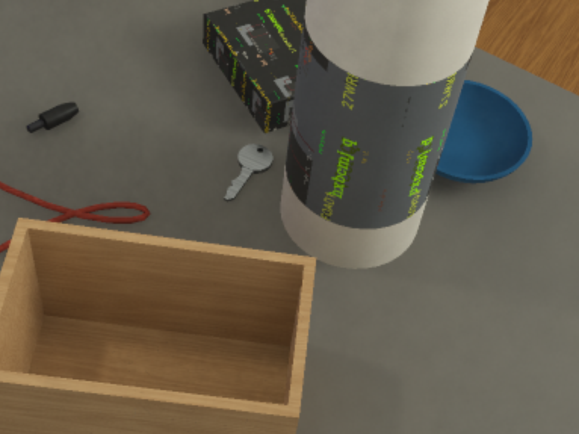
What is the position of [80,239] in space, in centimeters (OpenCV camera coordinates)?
(-10.3, 1.1, 51.8)

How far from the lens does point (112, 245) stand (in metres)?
0.52

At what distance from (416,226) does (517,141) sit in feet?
0.36

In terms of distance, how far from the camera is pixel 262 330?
0.57m

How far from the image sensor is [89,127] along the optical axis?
2.197 ft

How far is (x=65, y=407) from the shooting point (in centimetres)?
47.7

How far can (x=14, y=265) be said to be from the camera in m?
0.50

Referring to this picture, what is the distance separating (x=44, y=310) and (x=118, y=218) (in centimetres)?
7.7

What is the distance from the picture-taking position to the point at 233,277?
20.90 inches

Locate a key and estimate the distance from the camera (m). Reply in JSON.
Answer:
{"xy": [250, 167], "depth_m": 0.657}

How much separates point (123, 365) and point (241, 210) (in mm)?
128

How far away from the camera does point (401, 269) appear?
622mm

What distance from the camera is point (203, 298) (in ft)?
1.80

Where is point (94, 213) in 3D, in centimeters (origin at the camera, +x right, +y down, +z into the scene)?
(-11.6, -0.2, 62.8)
